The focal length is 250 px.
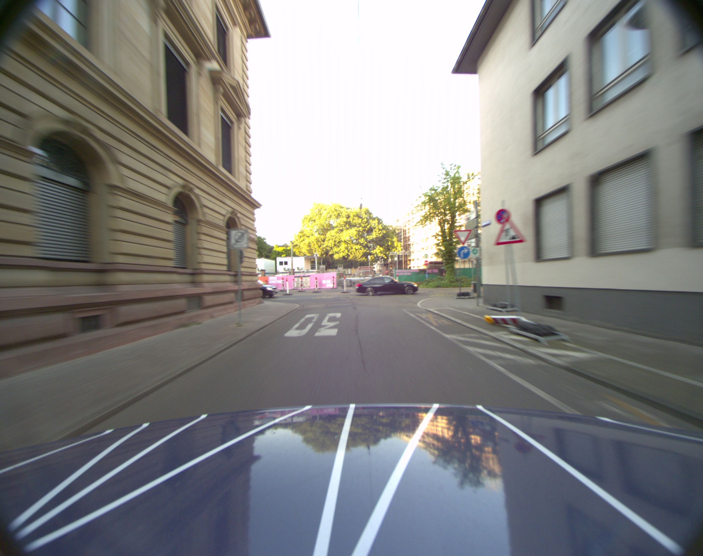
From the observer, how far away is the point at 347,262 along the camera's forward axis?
55.7m

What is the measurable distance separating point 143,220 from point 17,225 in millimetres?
2536

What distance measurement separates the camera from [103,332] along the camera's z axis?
17.4 feet

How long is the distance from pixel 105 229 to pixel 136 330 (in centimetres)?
244

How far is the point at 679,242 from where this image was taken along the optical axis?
14.7 feet

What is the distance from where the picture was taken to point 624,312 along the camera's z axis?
5.44m

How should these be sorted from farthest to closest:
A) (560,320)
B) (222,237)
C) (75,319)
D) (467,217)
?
1. (467,217)
2. (222,237)
3. (560,320)
4. (75,319)

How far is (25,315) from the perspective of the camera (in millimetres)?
3958

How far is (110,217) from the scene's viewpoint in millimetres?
5680

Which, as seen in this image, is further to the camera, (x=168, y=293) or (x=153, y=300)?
(x=168, y=293)

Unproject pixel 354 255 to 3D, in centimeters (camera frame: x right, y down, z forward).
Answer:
(41, -577, 5635)

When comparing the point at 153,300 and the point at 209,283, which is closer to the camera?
the point at 153,300

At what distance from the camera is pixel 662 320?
477 cm

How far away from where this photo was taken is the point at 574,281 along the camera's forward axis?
21.9 ft

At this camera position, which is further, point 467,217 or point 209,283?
point 467,217

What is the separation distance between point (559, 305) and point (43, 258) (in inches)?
491

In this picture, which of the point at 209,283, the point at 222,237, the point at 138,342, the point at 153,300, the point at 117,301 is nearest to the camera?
the point at 117,301

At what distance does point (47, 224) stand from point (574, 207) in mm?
12022

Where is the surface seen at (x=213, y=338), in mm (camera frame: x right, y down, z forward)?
(-3835, 1587, 6763)

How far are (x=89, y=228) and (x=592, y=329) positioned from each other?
12155 millimetres

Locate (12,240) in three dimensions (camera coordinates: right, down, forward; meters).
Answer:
(-5.48, -0.65, 3.98)

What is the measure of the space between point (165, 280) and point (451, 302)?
13155mm

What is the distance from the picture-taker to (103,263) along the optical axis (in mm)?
5644
